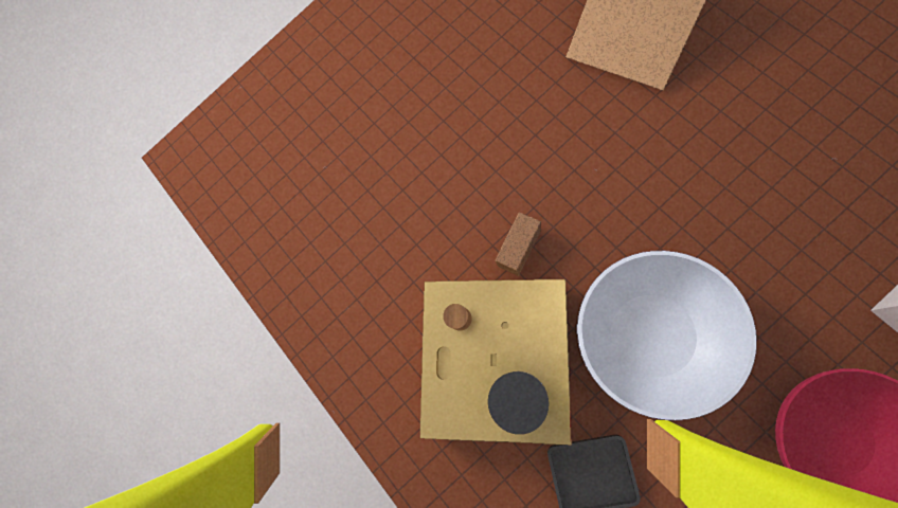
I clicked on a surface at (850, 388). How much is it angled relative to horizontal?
46 degrees
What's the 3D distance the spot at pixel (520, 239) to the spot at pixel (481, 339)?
9.7 cm
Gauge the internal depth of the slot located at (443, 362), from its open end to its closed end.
0.6 cm
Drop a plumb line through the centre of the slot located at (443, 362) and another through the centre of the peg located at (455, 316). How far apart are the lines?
4.0 cm
